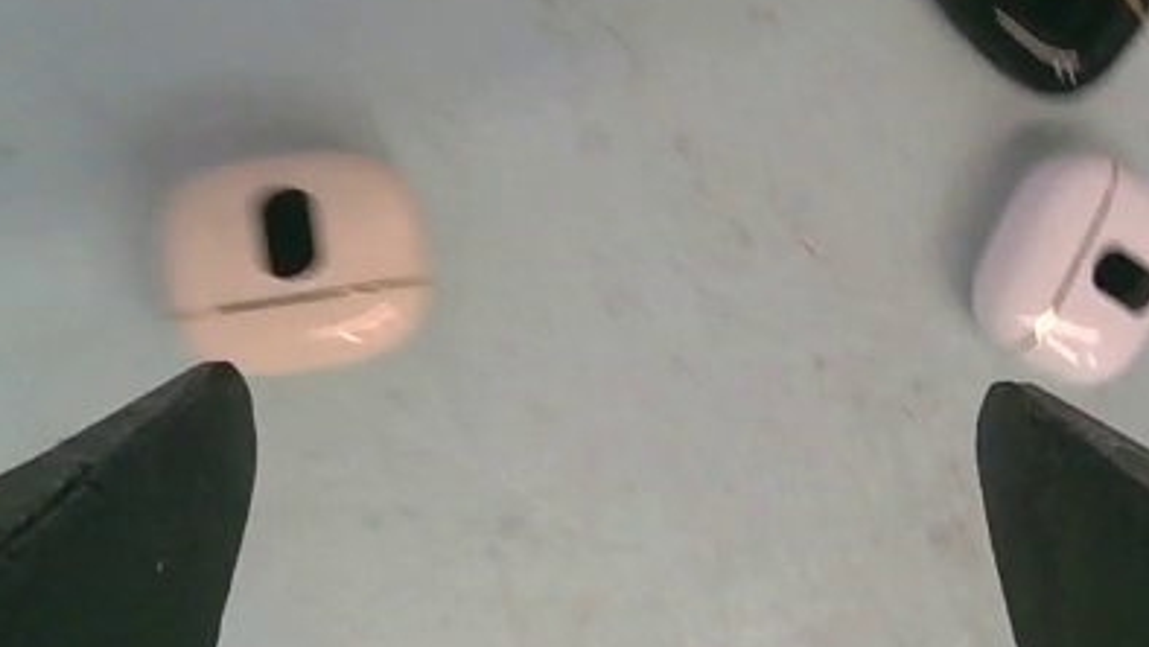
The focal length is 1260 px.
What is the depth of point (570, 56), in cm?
29.0
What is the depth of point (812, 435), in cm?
30.3
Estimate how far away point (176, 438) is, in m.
0.134
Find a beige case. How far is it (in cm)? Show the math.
Location: (330, 316)
Endpoints: (167, 283), (420, 241)
Apparent size = sqrt((420 - 167)^2 + (283 - 241)^2) = 256 px
Actual size ≈ 5.1 cm
Depth = focal length * actual size / apparent size = 1260 * 5.1 / 256 = 25.1 cm
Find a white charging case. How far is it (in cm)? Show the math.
Location: (1086, 246)
Endpoints: (1029, 361), (1129, 176)
Apparent size = sqrt((1129 - 1029)^2 + (361 - 176)^2) = 210 px
Actual size ≈ 5.0 cm
Depth = focal length * actual size / apparent size = 1260 * 5.0 / 210 = 30.0 cm
